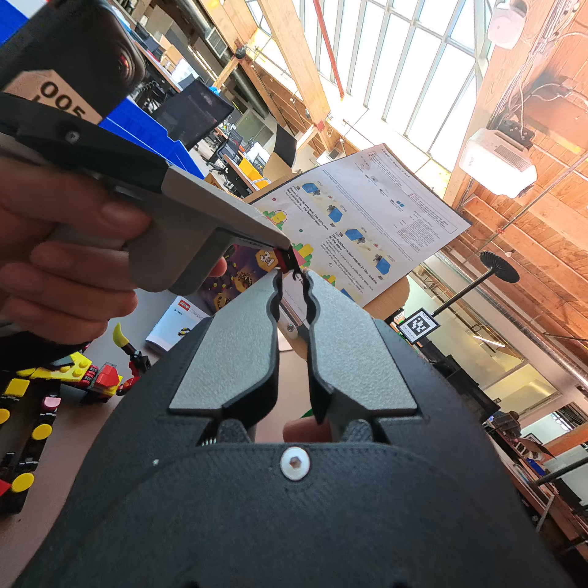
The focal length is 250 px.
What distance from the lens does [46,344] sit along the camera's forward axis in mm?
133

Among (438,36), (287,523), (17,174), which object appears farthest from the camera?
(438,36)

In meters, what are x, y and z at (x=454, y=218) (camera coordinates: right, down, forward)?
(0.344, -0.162, 0.529)

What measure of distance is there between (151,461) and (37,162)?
0.135 metres

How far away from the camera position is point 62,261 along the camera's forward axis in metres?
0.117

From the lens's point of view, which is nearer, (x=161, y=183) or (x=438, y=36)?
(x=161, y=183)

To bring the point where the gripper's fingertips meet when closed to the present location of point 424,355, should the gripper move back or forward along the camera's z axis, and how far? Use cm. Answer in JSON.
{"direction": "forward", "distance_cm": 351.8}

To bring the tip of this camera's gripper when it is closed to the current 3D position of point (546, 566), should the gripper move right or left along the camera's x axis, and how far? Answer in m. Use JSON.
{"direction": "right", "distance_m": 0.042}

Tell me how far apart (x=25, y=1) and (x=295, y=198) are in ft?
3.861

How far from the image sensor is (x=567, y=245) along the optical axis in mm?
3799

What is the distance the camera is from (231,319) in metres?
0.094

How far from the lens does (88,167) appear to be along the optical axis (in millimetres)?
106

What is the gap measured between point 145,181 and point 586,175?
449.9 cm

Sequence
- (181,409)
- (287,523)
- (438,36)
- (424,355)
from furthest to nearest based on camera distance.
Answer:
(438,36), (424,355), (181,409), (287,523)

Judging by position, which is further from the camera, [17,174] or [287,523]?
[17,174]

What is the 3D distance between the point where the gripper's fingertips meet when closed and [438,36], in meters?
6.372

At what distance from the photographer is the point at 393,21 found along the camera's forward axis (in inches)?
177.74

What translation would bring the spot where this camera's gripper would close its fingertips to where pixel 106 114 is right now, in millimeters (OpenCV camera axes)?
(-124, -105, 10)

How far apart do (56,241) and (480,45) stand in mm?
6179

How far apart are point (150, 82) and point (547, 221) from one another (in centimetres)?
559.7

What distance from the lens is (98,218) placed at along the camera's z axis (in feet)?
0.352

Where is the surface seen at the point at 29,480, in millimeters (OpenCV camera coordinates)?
(-139, 98, 130)

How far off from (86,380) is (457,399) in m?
0.222

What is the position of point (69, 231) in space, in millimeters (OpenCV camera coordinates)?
(-113, -31, 124)

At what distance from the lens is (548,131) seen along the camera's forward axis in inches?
96.87

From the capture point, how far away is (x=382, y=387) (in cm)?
6.9

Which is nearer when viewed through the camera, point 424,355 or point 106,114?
point 106,114
